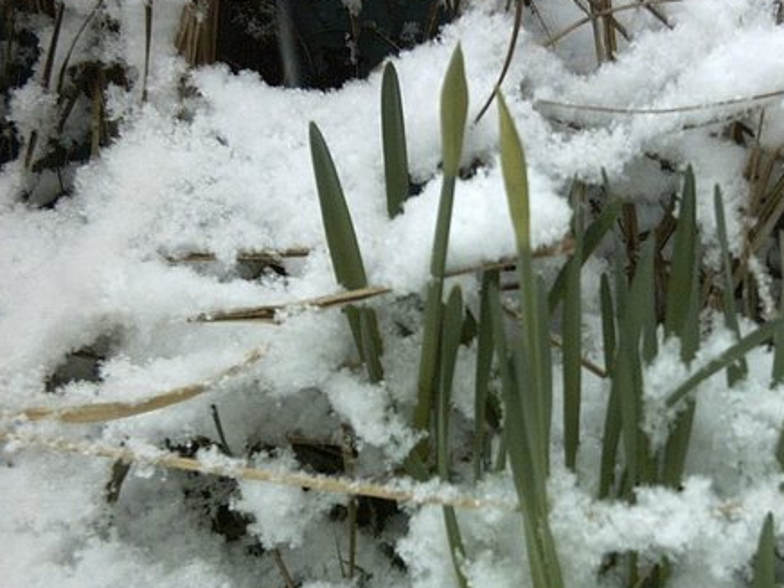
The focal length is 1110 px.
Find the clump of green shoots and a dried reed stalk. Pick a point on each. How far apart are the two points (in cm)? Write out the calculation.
Clump of green shoots: pixel (628, 346), depth ≈ 34.5 cm
Dried reed stalk: pixel (362, 292), depth ≈ 37.4 cm
Difference across the image ≈ 8.9 cm
Depth difference = 37.4 − 34.5 = 2.9 cm
Straight-line distance = √(difference across the image² + depth difference²) = √(8.9² + 2.9²) = 9.4 cm
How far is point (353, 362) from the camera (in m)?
0.41
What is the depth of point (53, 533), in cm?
39.6
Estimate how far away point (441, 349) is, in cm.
36.5
